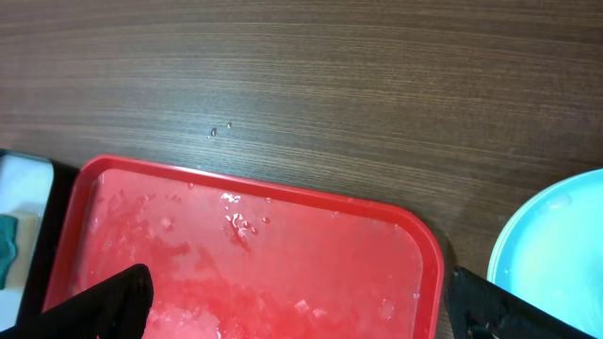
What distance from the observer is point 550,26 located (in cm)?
25.3

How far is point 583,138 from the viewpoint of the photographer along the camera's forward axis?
0.23m

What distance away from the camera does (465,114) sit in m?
0.26

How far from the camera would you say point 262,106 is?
32.1 cm

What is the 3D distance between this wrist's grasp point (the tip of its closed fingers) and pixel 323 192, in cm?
18.2

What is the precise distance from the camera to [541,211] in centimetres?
22.3

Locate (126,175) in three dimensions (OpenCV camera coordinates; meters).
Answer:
(-0.202, 0.009, 0.356)

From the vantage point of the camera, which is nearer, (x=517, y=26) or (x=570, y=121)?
(x=570, y=121)

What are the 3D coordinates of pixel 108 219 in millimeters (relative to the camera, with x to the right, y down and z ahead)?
(-222, 60, 354)

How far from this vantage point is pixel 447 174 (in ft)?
0.85

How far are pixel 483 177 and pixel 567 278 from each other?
8.9 centimetres

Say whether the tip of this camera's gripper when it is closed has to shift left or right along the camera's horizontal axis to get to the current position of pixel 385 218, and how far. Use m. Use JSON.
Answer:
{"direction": "right", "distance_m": 0.075}

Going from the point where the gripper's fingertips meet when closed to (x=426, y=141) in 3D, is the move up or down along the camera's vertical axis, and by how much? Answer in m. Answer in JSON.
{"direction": "up", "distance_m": 0.058}

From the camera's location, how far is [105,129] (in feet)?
1.25

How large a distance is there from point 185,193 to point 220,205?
0.04 meters

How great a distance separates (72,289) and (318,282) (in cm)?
29.8

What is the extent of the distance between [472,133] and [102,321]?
277mm

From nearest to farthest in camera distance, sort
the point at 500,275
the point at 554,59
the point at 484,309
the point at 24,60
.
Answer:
the point at 484,309, the point at 500,275, the point at 554,59, the point at 24,60

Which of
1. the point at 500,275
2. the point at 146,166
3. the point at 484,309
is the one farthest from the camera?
the point at 146,166

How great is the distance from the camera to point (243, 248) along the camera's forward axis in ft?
0.98

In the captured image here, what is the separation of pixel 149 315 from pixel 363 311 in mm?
223

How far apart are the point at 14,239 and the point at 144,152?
20.2cm

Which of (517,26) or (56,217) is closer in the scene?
(517,26)

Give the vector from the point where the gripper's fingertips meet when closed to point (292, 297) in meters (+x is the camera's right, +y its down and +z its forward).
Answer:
(-0.005, 0.083, 0.184)

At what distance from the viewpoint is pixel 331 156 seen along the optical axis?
291 millimetres

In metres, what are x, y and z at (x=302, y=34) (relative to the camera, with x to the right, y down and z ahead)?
(0.004, -0.141, 0.320)
